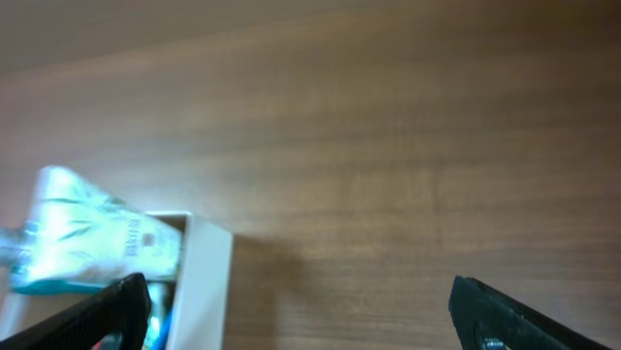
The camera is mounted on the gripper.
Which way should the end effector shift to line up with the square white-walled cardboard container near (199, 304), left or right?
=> left
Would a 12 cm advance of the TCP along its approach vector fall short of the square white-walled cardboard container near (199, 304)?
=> Yes
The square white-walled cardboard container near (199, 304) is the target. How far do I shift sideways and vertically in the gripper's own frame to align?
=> Left: 10.7 cm; down: 17.2 cm
